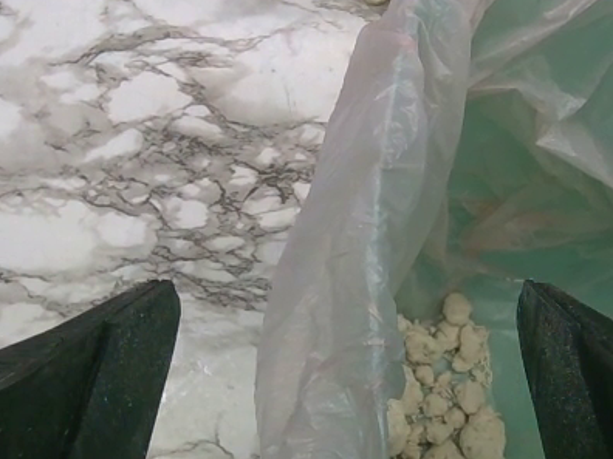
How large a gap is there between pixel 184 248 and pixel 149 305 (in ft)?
0.921

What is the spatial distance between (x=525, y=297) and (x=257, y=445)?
26.9 centimetres

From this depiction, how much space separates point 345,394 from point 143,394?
4.3cm

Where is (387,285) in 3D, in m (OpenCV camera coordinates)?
(0.019, 0.013, 0.142)

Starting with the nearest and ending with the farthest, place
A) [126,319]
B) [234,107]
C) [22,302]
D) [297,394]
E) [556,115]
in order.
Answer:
[126,319], [297,394], [556,115], [22,302], [234,107]

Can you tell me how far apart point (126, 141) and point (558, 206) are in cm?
29.1

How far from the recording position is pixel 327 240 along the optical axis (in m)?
0.156

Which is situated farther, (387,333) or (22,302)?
(22,302)

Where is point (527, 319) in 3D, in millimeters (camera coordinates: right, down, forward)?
(52, 21, 138)

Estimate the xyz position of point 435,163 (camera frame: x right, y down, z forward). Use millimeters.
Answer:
(41, -21, 187)

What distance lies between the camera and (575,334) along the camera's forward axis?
0.342 ft

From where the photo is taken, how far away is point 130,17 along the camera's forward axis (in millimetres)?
474

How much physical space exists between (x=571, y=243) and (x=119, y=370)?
0.302m

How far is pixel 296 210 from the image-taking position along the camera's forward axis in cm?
42.7

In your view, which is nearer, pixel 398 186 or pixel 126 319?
pixel 126 319

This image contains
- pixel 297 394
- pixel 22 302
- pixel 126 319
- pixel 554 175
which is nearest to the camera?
pixel 126 319

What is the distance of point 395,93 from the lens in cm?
15.9

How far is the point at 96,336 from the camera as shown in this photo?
110mm

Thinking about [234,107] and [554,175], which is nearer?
[554,175]

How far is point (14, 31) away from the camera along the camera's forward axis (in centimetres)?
46.1

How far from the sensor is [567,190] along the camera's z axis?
296 mm

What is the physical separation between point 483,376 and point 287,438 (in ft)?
0.887

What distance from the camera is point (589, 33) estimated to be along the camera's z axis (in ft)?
0.664
